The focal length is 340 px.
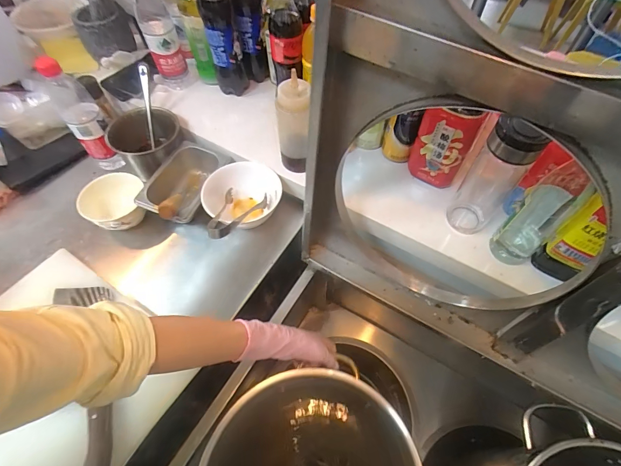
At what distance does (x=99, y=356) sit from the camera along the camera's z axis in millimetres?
330

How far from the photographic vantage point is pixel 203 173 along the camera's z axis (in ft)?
2.396

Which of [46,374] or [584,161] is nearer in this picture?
[46,374]

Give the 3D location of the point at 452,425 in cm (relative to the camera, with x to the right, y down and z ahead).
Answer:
(32.4, 43.9, 74.9)

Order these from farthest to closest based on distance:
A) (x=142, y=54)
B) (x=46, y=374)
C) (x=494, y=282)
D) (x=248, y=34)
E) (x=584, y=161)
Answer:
(x=142, y=54), (x=248, y=34), (x=494, y=282), (x=584, y=161), (x=46, y=374)

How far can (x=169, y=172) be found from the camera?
737mm

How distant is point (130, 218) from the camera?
62.8 cm

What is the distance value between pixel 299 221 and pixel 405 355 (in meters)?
0.476

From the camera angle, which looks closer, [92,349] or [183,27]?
[92,349]

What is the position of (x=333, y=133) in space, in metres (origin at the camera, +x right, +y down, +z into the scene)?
(0.031, -0.130, 0.442)

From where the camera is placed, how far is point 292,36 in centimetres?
61.9

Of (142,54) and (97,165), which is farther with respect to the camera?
(142,54)

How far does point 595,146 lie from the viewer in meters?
0.294

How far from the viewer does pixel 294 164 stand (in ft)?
2.118

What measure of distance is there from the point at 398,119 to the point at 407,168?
3.84 inches

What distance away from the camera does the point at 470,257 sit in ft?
1.879

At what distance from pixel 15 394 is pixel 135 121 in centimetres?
61.1

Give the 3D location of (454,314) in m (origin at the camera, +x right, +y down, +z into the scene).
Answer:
(0.248, 0.141, 0.566)

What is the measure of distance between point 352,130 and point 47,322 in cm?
37.2

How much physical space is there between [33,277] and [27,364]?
1.417ft

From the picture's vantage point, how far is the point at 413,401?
776mm

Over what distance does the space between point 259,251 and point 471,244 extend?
39.2cm

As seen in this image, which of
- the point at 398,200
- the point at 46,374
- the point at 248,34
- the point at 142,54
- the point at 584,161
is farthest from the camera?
the point at 142,54
